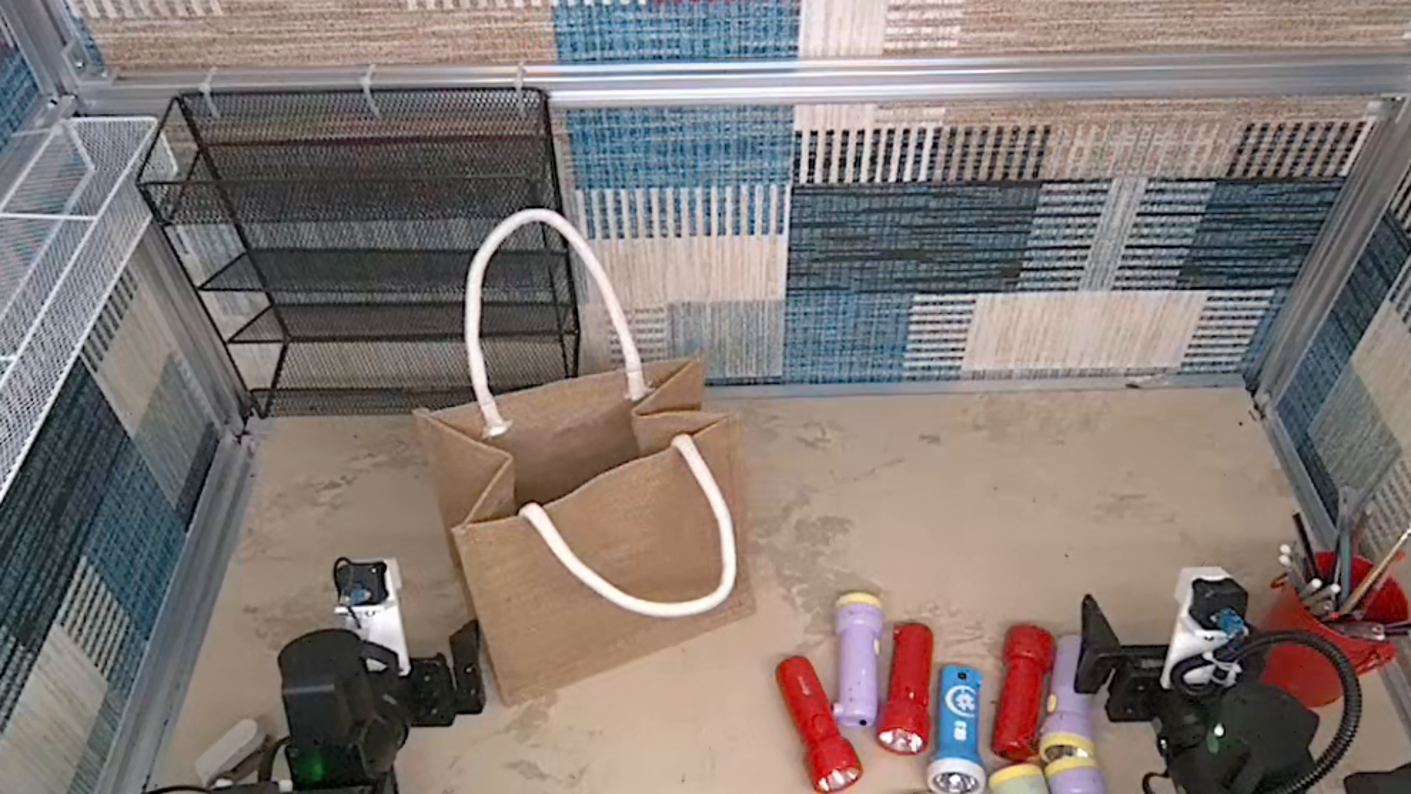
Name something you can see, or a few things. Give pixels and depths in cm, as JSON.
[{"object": "red flashlight", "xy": [903, 729], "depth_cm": 94.3}, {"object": "blue flashlight", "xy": [958, 774], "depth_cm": 91.2}]
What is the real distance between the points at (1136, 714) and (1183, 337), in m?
0.557
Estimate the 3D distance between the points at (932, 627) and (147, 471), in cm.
79.7
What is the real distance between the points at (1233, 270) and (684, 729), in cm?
75.9
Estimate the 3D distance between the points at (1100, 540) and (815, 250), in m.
0.420
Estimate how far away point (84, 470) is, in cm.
98.3
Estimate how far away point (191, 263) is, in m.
1.118
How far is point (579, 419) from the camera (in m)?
0.946
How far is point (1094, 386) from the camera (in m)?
1.265
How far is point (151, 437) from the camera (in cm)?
111.0
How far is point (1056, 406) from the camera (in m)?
1.223
